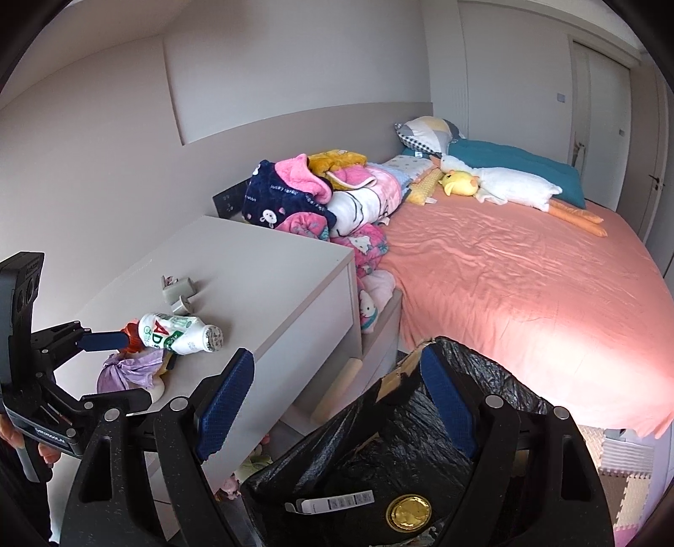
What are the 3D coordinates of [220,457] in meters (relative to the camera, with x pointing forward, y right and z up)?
(0.277, -0.165, -0.246)

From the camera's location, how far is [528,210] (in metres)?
1.076

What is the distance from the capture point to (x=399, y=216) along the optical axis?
3.538 feet

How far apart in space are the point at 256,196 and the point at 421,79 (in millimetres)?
2245

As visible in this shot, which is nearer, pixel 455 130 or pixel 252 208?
pixel 252 208

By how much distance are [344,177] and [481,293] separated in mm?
592

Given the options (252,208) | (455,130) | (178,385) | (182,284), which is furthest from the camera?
(455,130)

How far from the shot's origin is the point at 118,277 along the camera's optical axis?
47.8 cm

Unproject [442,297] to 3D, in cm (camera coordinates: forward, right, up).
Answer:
(74.5, 32.0, -4.3)

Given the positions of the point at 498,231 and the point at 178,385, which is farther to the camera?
the point at 498,231

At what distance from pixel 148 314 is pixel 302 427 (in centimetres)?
46.9

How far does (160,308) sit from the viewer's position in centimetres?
37.1

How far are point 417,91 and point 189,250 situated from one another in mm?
2297

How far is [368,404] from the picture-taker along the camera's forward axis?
335mm

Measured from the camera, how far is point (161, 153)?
0.484m

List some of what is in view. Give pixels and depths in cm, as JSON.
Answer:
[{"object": "bottle", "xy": [177, 333], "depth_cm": 28.3}, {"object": "bin", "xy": [379, 442], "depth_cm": 43.3}]

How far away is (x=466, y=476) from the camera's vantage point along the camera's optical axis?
0.340 metres

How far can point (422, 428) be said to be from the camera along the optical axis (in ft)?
1.357
